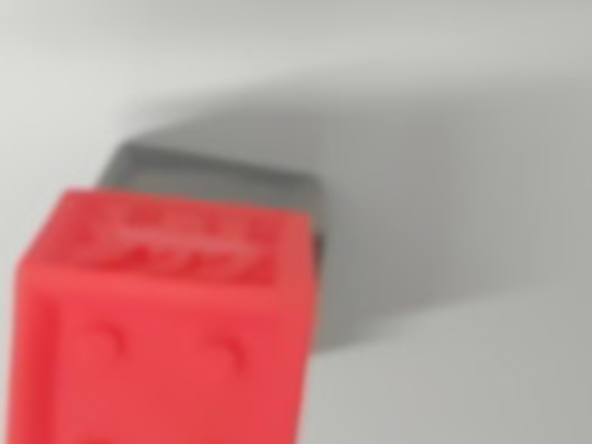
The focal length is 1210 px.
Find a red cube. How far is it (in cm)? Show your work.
Location: (163, 306)
Edge pixels: (15, 356), (302, 382)
Apparent span = √((302 − 15)² + (382 − 356)²) = 288 px
Actual span ≈ 5.3 cm
Depth = focal length × actual span ÷ apparent span = 1210 × 5.3 ÷ 288 = 22.3 cm
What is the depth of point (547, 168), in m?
0.319
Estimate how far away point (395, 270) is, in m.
0.327
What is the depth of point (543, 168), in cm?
31.9
